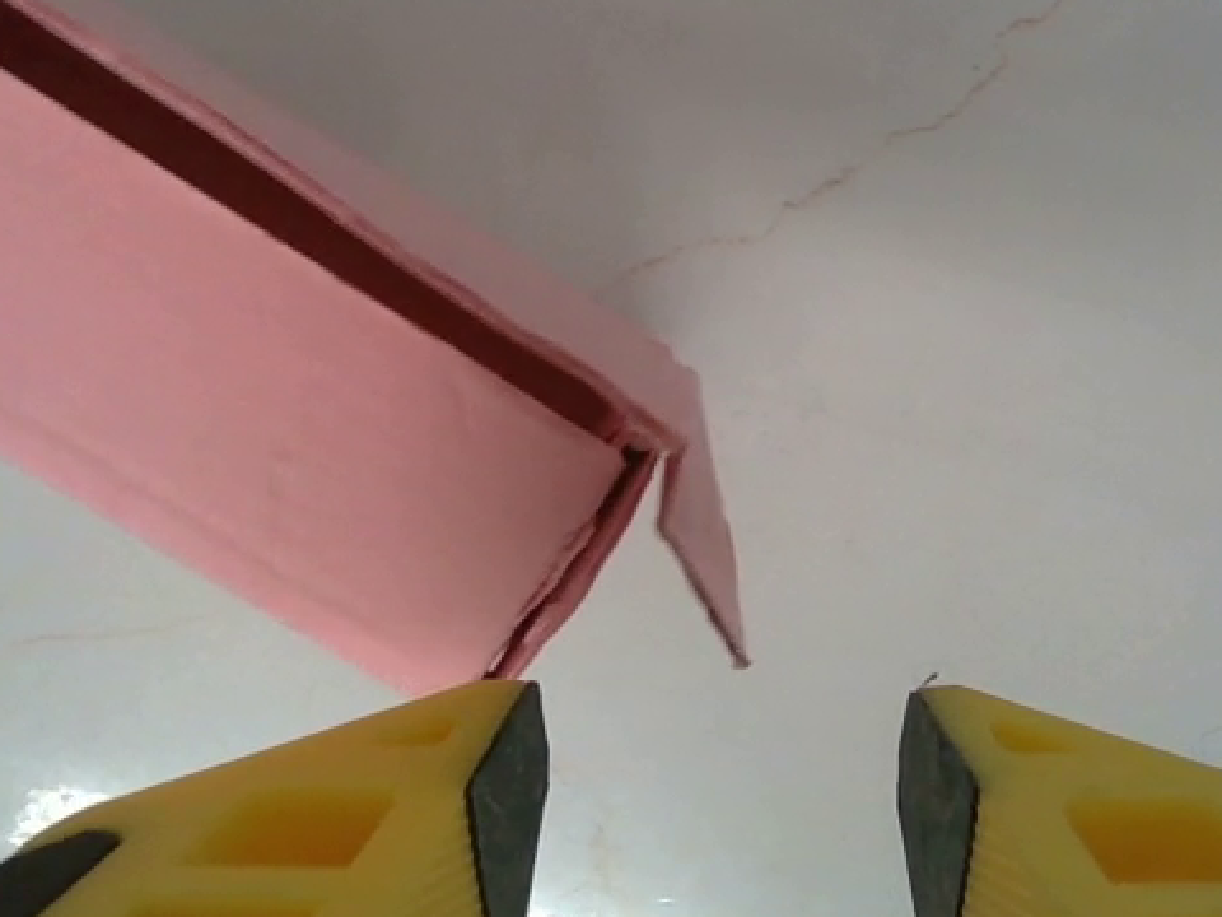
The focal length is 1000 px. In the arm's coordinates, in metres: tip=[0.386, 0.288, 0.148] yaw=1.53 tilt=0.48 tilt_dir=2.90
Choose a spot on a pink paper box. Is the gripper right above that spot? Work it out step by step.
Pink paper box: at (192, 312)
Going straight down, the gripper lands at: (664, 535)
Offset right in the image ≈ -0.059 m
Offset up in the image ≈ 0.041 m
Image right, in the arm's axes = (cos(yaw), sin(yaw)) = (cos(1.53), sin(1.53)) = (0.041, 0.999)
Image up, in the arm's axes = (-sin(yaw), cos(yaw)) = (-0.999, 0.041)
Move = offset right · image right + offset up · image up = -0.059 · (0.041, 0.999) + 0.041 · (-0.999, 0.041) = (-0.043, -0.057) m
Target = tip + move = (0.386, 0.288) + (-0.043, -0.057) = (0.343, 0.231) m
Distance to move = √((-0.043)² + (-0.057)²) = 0.071 m
Lined up (within 0.02 m)? 0.071 ≥ 0.02, so no
